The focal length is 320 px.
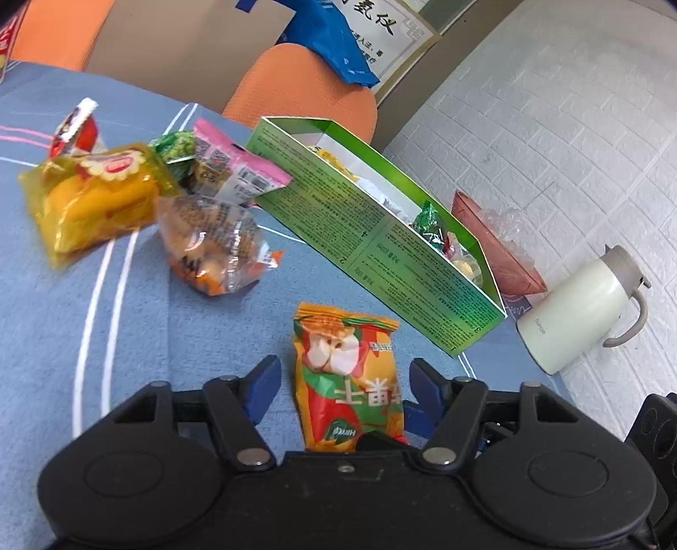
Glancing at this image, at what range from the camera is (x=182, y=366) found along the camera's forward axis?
12.8 cm

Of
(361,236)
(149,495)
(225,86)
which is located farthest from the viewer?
(225,86)

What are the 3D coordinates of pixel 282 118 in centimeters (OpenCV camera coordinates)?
(-6.0, -15.6, 25.2)

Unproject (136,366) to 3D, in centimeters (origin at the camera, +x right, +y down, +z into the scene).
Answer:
(-9.2, 3.3, 11.2)

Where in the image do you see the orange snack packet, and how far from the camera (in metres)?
[347,377], 0.141 metres

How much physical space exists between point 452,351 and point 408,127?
970 mm

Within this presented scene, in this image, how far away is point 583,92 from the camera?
511mm

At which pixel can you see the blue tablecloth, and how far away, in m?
(127, 330), 0.119 m

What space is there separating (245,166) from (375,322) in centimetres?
13.5

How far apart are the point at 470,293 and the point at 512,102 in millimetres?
779

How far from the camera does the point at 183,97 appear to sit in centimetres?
54.1

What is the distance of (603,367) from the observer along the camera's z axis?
443 mm

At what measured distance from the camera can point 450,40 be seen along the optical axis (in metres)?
0.781

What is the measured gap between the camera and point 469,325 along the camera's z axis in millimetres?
265

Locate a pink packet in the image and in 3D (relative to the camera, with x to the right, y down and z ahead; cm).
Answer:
(237, 174), at (-7.5, -7.9, 19.4)

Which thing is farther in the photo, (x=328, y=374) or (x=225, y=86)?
(x=225, y=86)

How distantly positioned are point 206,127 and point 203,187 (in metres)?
0.044

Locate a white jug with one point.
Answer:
(584, 309)

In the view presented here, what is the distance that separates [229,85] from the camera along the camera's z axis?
573mm

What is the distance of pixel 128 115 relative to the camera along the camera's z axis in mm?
223

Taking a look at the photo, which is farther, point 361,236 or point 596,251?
point 596,251

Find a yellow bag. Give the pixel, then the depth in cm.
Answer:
(93, 199), 11.0 cm
